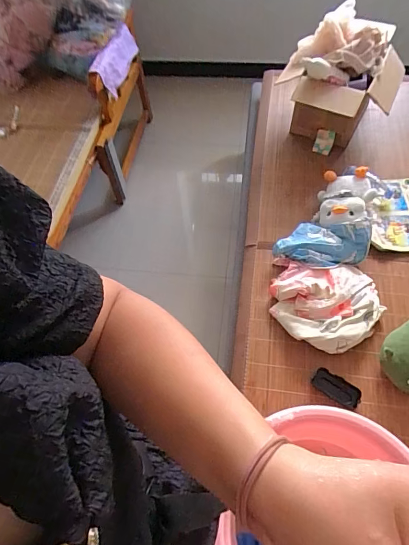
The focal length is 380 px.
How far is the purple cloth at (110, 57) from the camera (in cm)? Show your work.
Opposite edges: (124, 23), (115, 99)
Actual size ≈ 31.9 cm
Size in pixels = √((124 − 115)² + (99 − 23)²) = 77 px
Depth = focal length × actual size ÷ size in pixels = 380 × 31.9 ÷ 77 = 157.4 cm
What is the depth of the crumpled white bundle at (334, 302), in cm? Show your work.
Opposite edges: (269, 309), (386, 309)
Actual size ≈ 30.5 cm
Size in pixels = 386 − 269 = 117 px
Depth = focal length × actual size ÷ size in pixels = 380 × 30.5 ÷ 117 = 99.1 cm
